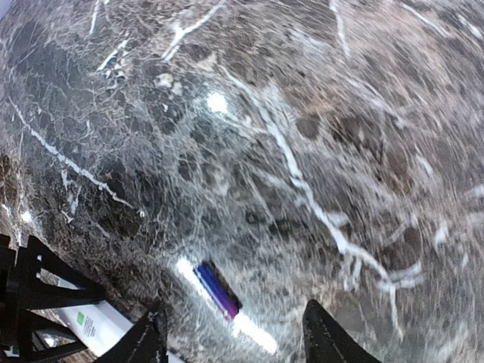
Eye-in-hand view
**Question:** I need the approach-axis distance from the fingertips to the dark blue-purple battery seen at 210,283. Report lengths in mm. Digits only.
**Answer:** 57

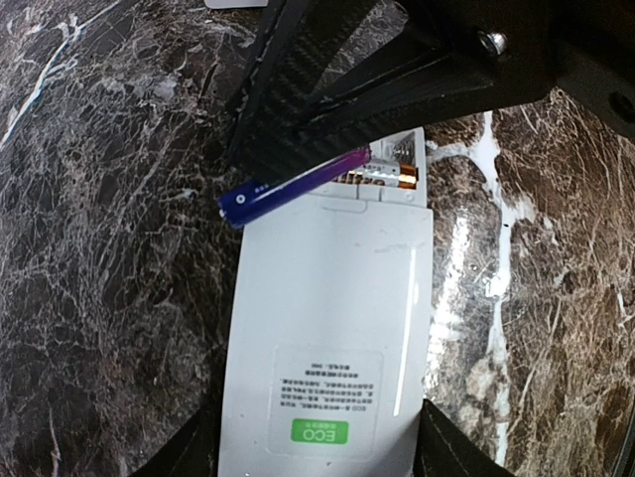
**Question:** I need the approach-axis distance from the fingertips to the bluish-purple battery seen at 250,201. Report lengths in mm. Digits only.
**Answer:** 21

